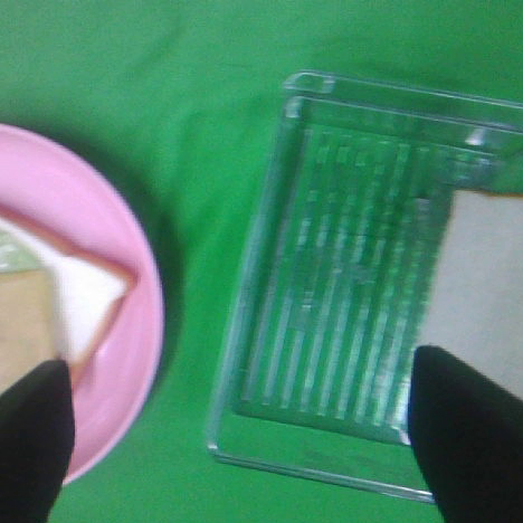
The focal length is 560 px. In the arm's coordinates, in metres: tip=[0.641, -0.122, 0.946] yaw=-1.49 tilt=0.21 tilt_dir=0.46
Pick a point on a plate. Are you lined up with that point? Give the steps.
Plate: pixel (5, 164)
Going straight down, the gripper lands at: (252, 243)
Error right in the image ~ -0.143 m
Error up in the image ~ 0.043 m
Image right, in the arm's axes = (cos(yaw), sin(yaw)) = (cos(-1.49), sin(-1.49)) = (0.081, -0.997)
Image up, in the arm's axes = (-sin(yaw), cos(yaw)) = (0.997, 0.081)
Move = error right * image right + error up * image up = -0.143 * (0.081, -0.997) + 0.043 * (0.997, 0.081) = (0.031, 0.146) m
Target = tip + move = (0.641, -0.122) + (0.031, 0.146) = (0.672, 0.024) m
Distance to move = sqrt(0.031**2 + 0.146**2) = 0.149 m
Lined up (within 0.02 m)? 0.149 >= 0.02, so no
